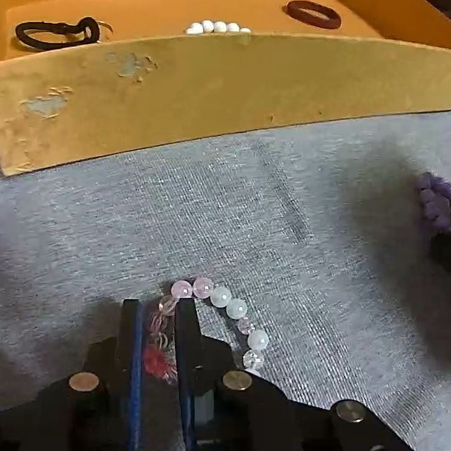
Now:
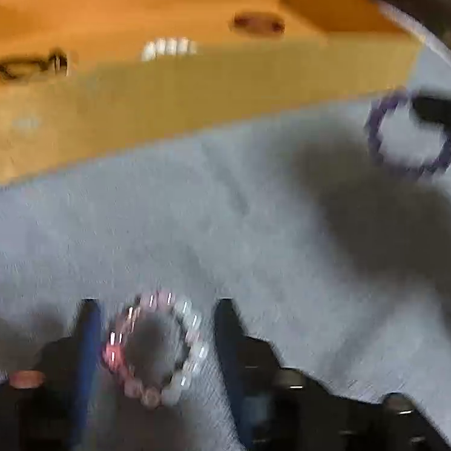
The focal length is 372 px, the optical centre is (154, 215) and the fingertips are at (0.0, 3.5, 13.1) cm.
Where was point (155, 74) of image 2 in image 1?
[197, 57]
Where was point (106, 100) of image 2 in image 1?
[139, 83]
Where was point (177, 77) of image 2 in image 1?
[224, 64]
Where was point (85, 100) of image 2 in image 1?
[115, 80]
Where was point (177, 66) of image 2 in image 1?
[224, 50]
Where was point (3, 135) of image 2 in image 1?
[15, 115]
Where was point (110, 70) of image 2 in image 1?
[146, 47]
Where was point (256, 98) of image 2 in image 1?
[318, 99]
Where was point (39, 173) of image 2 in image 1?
[55, 165]
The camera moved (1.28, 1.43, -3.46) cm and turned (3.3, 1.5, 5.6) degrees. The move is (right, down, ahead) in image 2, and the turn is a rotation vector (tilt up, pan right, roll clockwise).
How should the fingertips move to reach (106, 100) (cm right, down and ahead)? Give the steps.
In image 1: (139, 83)
Lens distortion: too large to triangulate
Depth by eye: about 18.8 cm
Right of the camera: about -2.5 cm
Down from the camera: about -6.0 cm
From the fingertips = (right, down, depth) - fingertips = (-2.5, -6.0, 18.8) - (0.0, 3.5, 13.1) = (-2.5, -9.5, 5.7) cm
If I closed now, would that point be between the fingertips? no
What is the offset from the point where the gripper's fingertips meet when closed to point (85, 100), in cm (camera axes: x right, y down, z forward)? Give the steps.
In image 1: (115, 80)
Lens distortion: too large to triangulate
Depth by eye: about 18.3 cm
Right of the camera: about -3.5 cm
Down from the camera: about -5.9 cm
From the fingertips = (right, down, depth) - fingertips = (-3.5, -5.9, 18.3) - (0.0, 3.5, 13.1) = (-3.5, -9.4, 5.2) cm
If I closed now, would that point be between the fingertips? no
